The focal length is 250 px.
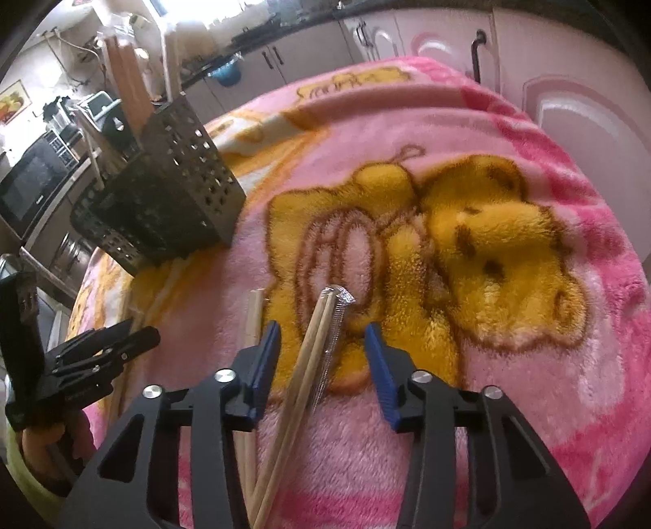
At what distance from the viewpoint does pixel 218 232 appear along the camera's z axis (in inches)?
7.27

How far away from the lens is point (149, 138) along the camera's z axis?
116 mm

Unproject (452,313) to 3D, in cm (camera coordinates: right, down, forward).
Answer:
(6.4, 2.3, 11.1)

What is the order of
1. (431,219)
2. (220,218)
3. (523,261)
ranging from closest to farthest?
1. (523,261)
2. (431,219)
3. (220,218)

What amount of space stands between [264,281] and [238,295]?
22 millimetres

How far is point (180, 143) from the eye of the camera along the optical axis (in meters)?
0.14

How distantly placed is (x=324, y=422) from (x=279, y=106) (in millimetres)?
448

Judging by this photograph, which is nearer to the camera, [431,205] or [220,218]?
[431,205]

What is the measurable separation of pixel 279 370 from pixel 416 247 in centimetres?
10.2

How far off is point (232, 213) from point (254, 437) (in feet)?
0.58

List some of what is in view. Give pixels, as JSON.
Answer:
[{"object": "blanket", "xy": [529, 366]}]

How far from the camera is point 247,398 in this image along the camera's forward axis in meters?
0.07

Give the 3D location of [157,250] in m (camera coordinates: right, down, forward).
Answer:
(-0.167, -0.017, 0.212)

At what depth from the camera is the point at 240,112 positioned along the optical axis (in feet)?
1.47

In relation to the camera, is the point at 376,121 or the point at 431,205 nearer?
the point at 431,205

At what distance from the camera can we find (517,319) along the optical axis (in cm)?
9.5

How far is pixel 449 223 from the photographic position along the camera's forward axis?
0.13 m

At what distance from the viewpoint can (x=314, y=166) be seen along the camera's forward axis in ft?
0.71
